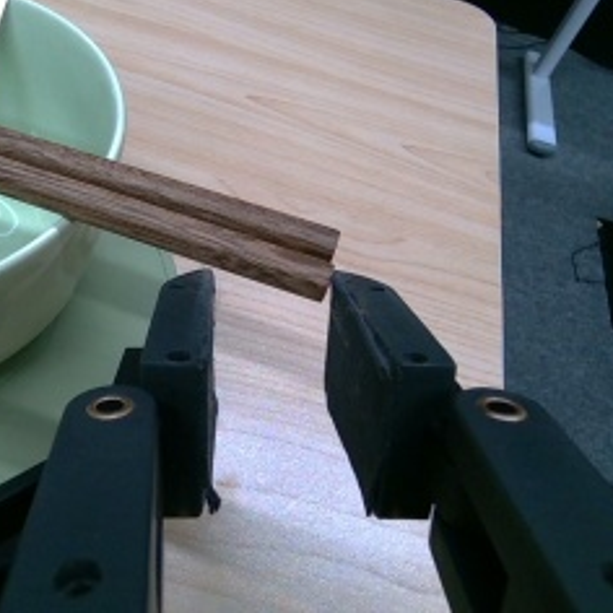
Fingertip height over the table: 60 mm
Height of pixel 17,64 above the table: 53 mm
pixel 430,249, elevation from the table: 0 mm
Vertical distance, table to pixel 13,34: 61 mm
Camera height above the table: 152 mm
